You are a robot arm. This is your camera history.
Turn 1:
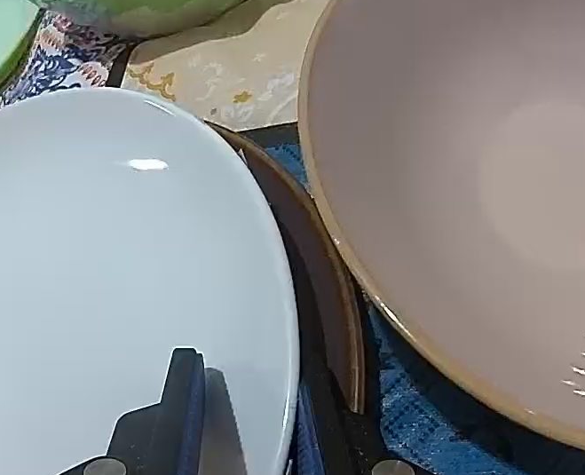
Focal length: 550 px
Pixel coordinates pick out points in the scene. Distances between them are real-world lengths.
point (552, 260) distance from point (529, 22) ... 7.2cm
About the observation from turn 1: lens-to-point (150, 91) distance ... 19.7cm
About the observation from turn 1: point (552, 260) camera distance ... 13.5cm
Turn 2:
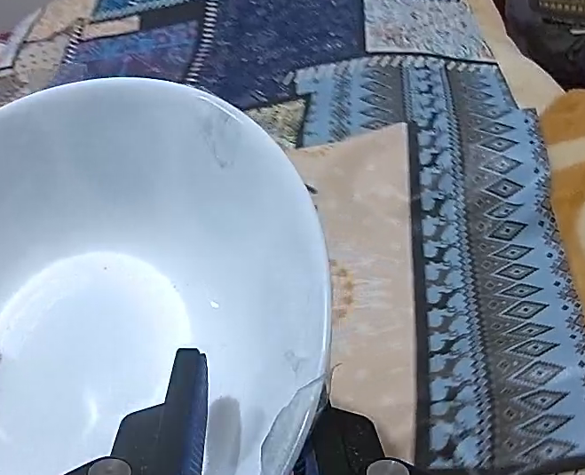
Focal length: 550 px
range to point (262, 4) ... 58.7cm
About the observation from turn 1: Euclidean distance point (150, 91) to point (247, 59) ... 3.9cm
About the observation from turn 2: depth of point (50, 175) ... 15.0cm
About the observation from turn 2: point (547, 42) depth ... 117.9cm
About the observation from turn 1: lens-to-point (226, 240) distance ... 12.9cm
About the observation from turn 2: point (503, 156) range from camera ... 30.6cm
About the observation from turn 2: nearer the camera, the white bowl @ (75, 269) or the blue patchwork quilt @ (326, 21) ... the white bowl
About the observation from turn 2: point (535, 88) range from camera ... 42.6cm
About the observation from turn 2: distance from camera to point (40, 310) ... 15.1cm
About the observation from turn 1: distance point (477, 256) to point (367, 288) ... 5.4cm
